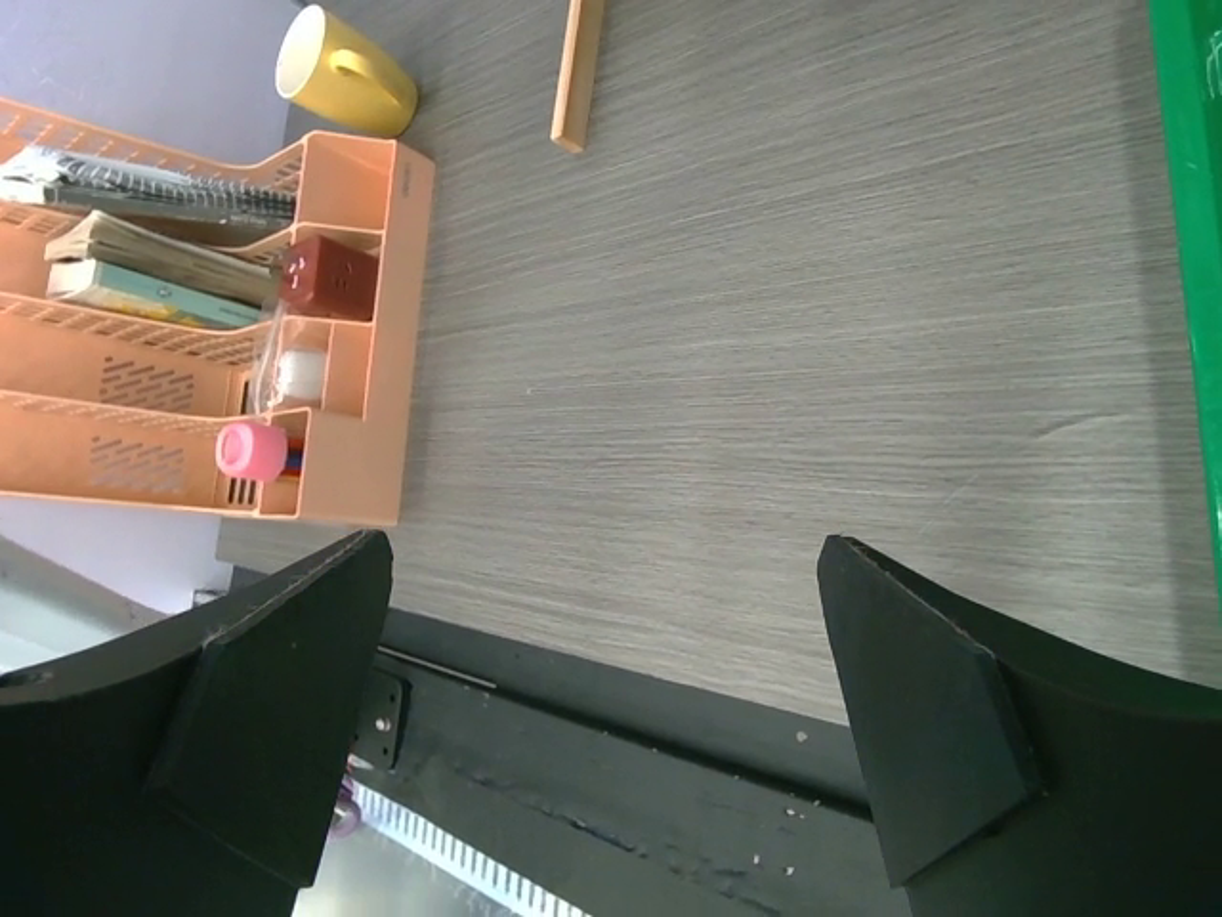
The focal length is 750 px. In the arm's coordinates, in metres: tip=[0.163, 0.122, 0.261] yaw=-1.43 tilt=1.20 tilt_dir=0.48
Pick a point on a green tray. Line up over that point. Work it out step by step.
Green tray: at (1186, 123)
Spot straight below the gripper: (964, 583)
Offset right in the image ~ 0.102 m
Offset up in the image ~ 0.155 m
Image right, in the arm's axes = (cos(yaw), sin(yaw)) = (cos(-1.43), sin(-1.43)) = (0.140, -0.990)
Image up, in the arm's axes = (-sin(yaw), cos(yaw)) = (0.990, 0.140)
Move = offset right * image right + offset up * image up = 0.102 * (0.140, -0.990) + 0.155 * (0.990, 0.140) = (0.168, -0.079) m
Goal = tip + move = (0.163, 0.122) + (0.168, -0.079) = (0.331, 0.043) m
Length of the move = sqrt(0.168**2 + (-0.079)**2) = 0.186 m
Already lined up (within 0.02 m)? 0.186 >= 0.02, so no
